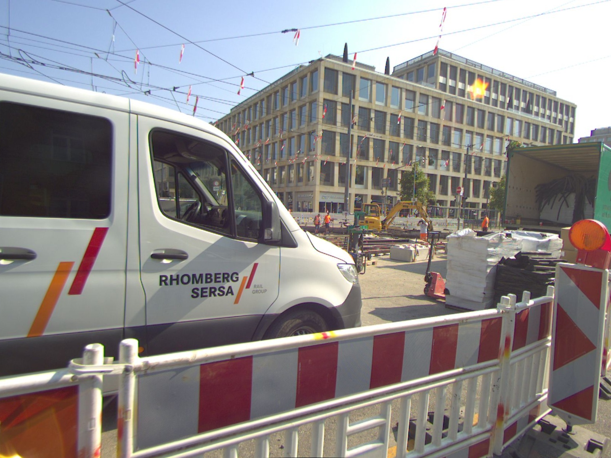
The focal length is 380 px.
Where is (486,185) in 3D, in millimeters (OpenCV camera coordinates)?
(31592, -7241, 65037)

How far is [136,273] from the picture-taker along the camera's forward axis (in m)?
2.55

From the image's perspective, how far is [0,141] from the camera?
2.13 metres

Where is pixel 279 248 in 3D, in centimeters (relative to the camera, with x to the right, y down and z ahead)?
(-21, 16, 310)

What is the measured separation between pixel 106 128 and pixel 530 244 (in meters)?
6.75

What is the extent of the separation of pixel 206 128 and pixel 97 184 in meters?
0.85

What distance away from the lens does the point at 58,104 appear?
2342 millimetres

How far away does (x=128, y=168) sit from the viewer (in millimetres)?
2524

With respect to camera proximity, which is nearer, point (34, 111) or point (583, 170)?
point (34, 111)

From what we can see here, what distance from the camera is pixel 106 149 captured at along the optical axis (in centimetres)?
245

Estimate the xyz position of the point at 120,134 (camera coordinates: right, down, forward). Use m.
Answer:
(-1.22, -0.60, 2.51)

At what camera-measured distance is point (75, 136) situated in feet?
7.83

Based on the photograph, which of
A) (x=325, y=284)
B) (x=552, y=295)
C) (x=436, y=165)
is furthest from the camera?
(x=436, y=165)

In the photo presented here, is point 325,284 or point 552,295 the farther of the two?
point 325,284

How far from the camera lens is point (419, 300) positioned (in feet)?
22.6

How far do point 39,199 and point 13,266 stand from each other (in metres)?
0.40

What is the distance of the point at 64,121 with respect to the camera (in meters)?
2.30

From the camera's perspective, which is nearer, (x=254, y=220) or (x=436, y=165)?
(x=254, y=220)

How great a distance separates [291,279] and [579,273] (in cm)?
209

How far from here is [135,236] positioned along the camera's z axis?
2.54m

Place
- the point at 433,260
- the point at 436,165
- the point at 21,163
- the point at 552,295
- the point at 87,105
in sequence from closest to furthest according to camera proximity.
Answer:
the point at 21,163 → the point at 87,105 → the point at 552,295 → the point at 433,260 → the point at 436,165

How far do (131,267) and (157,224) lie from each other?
318 millimetres

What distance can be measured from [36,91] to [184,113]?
2.82 feet
